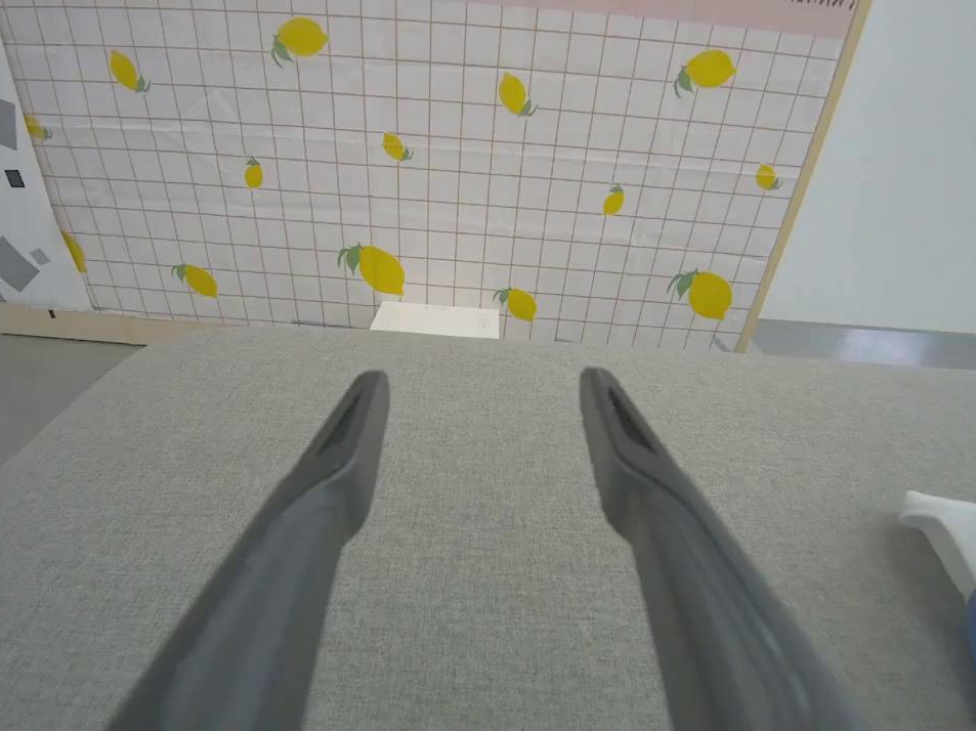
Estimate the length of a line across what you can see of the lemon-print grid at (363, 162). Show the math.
Physical span ≈ 123.1 cm
Opposite edges: (39, 143), (791, 189)
Span in pixels = √((791 - 39)² + (189 - 143)²) = 753 px
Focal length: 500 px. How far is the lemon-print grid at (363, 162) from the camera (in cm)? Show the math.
Depth = focal length · physical span / span in pixels = 500 · 123.1 / 753 = 81.7 cm
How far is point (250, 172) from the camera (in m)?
0.820
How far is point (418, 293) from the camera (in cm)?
91.9
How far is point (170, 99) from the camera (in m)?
0.764
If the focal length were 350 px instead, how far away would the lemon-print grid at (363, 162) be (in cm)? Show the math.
Depth = focal length · physical span / span in pixels = 350 · 123.1 / 753 = 57.2 cm
